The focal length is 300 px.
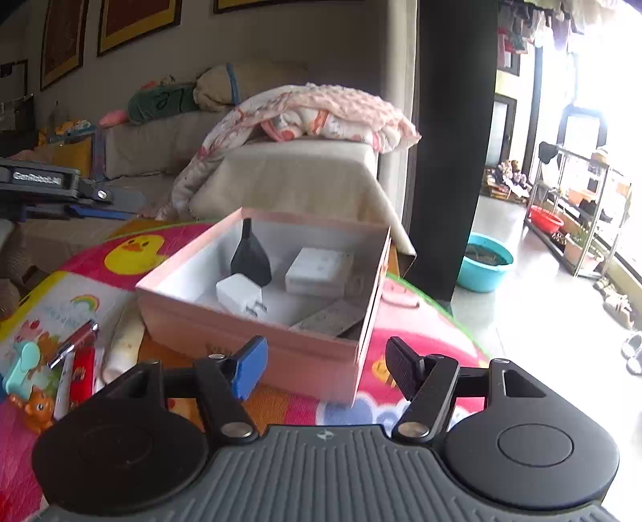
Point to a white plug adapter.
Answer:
(239, 295)

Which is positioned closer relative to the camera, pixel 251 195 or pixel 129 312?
pixel 129 312

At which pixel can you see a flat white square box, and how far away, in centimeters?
(319, 271), 32.8 centimeters

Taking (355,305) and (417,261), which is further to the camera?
(417,261)

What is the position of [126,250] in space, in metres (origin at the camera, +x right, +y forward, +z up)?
(-0.319, 0.407, 0.031)

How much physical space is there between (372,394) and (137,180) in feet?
4.112

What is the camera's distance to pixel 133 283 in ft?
1.112

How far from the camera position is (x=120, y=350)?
212 mm

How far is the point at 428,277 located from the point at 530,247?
4.099 ft

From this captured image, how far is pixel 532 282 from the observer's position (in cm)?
138.8

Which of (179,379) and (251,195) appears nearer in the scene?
(179,379)

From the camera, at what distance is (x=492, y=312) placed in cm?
117.5

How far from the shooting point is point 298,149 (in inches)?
18.13

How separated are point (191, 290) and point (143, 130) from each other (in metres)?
1.234

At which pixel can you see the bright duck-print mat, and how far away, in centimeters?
[133,249], 41.2 centimeters

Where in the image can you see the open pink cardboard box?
[258,329]

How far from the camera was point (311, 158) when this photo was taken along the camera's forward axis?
45.0 centimetres

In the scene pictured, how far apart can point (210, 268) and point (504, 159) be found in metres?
3.655

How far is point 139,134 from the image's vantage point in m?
1.095

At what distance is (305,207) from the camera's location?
0.488 metres

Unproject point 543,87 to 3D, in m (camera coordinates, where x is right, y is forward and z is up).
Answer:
(2.532, 2.266, 2.117)
